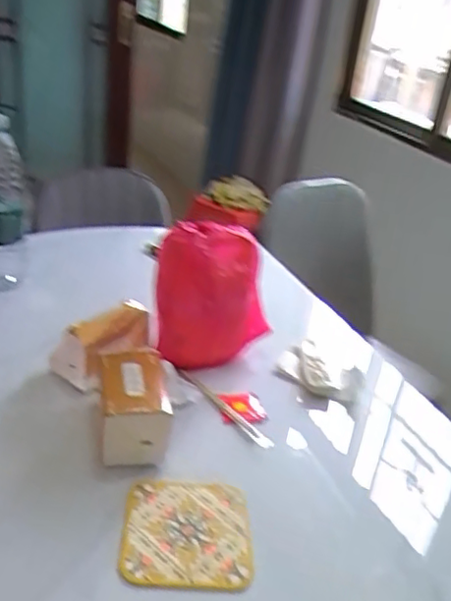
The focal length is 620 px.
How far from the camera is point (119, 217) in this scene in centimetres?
159.8

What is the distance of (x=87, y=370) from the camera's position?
3.036 ft

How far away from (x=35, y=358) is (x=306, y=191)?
0.83m

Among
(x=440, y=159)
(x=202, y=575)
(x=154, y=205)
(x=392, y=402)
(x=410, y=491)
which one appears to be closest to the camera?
(x=202, y=575)

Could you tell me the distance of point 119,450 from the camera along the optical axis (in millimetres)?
816

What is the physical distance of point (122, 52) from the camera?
2.29 metres

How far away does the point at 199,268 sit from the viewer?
2.994ft

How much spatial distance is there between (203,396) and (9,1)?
75.06 inches

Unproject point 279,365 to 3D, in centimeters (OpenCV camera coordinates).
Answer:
(9.3, 11.2, 106.8)

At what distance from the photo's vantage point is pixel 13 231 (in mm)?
1147

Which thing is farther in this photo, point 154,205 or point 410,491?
point 410,491

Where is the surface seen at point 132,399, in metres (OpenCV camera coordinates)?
(-0.122, 0.129, 0.808)

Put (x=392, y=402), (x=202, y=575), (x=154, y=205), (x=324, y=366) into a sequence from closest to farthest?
1. (x=202, y=575)
2. (x=324, y=366)
3. (x=154, y=205)
4. (x=392, y=402)

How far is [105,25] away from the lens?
227.5 centimetres

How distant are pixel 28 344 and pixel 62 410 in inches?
6.77

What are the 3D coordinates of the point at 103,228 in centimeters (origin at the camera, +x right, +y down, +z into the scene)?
(-28.7, -17.0, 144.9)

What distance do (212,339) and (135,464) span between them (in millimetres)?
246

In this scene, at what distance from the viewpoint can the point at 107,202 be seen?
1581 millimetres

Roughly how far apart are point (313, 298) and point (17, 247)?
612 millimetres

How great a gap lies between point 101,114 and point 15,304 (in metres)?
1.39

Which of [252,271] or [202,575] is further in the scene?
[252,271]

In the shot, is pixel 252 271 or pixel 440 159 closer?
pixel 252 271

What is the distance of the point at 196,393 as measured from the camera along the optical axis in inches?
38.22
